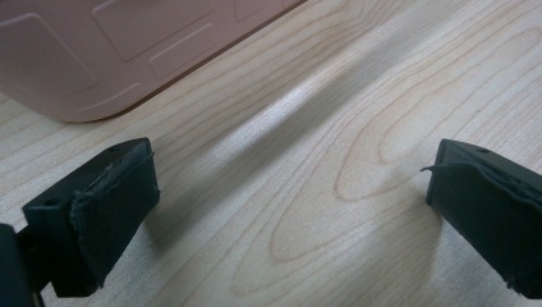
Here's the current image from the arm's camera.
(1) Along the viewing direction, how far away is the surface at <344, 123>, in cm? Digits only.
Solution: 11
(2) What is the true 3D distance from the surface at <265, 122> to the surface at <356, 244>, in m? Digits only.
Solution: 0.05
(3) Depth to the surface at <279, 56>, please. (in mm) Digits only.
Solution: 119
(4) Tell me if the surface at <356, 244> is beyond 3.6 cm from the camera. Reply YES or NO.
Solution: YES
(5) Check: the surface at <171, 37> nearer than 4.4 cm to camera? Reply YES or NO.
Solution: NO
